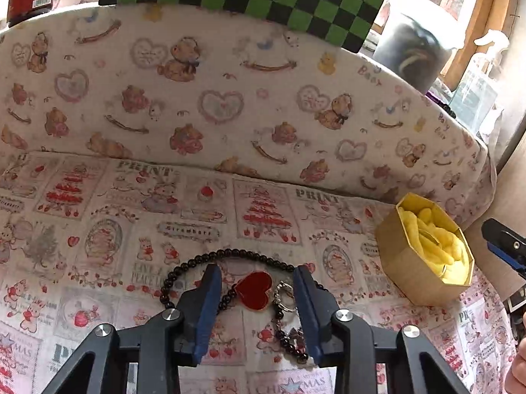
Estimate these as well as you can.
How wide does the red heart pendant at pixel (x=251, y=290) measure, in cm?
2.0cm

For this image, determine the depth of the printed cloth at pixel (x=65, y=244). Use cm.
12.0cm

